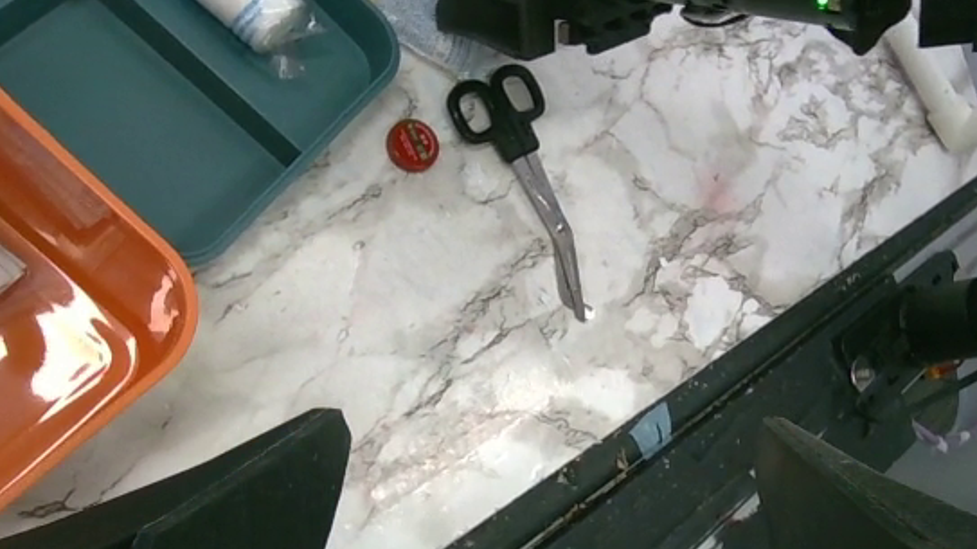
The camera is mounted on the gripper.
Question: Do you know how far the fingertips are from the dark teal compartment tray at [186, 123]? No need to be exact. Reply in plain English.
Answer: Measured from the fingertips, the dark teal compartment tray at [186, 123] is 25cm away.

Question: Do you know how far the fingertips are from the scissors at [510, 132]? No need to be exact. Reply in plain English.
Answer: Measured from the fingertips, the scissors at [510, 132] is 27cm away.

